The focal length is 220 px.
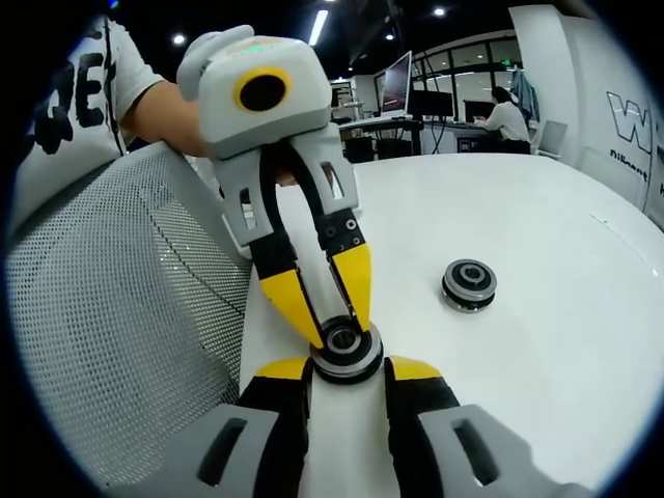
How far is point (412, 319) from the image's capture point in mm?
143

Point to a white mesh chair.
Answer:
(105,312)

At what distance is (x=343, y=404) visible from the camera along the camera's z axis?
0.10 metres

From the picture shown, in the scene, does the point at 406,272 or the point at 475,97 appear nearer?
the point at 406,272

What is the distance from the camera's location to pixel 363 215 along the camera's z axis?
0.28 meters

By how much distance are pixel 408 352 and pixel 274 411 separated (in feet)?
0.29

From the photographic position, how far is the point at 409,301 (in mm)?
156

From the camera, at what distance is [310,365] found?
4.05 inches

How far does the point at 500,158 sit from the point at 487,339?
679mm

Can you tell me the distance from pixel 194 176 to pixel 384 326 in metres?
0.26

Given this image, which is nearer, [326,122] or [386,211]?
[326,122]

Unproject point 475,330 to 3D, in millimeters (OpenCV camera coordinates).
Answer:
(90, 50, 123)

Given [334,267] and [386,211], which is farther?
[386,211]

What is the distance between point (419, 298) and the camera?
15.7 cm

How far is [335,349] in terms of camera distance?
0.11m

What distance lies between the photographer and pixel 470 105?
7.245ft

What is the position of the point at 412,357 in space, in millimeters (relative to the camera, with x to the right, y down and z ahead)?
(43, 62, 119)

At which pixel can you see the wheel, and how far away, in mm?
(348, 350), 111 mm
